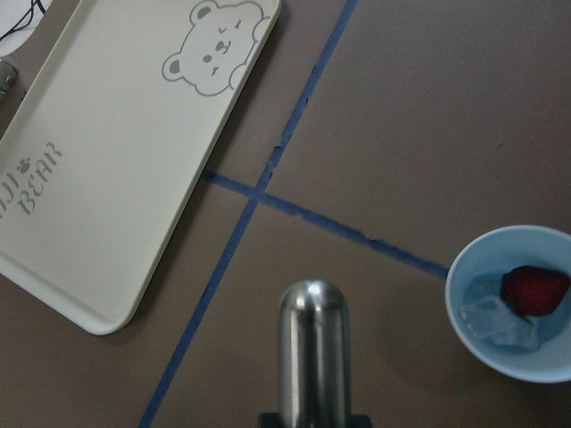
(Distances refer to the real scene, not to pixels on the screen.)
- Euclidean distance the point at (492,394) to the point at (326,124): 9.2 inches
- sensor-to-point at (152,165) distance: 15.8 inches
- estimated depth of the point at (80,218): 16.2 inches
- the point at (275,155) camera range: 14.2 inches
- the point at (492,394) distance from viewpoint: 10.4 inches
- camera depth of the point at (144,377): 13.7 inches
